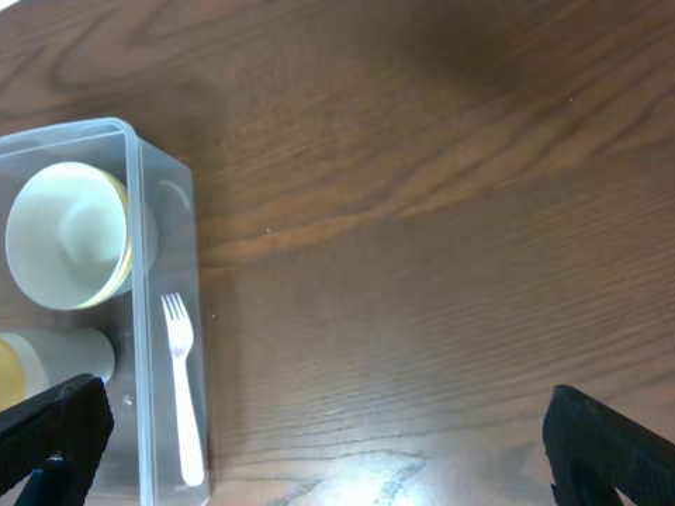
In which direction and by how much should the end effector translate sideways to align with the fork at column 179, row 325? [millimeters] Number only. Count right as positive.
-114
How far is it, along the gripper's heading, from the fingertips to the fork at column 179, row 325? [millimeters] Number only.
232
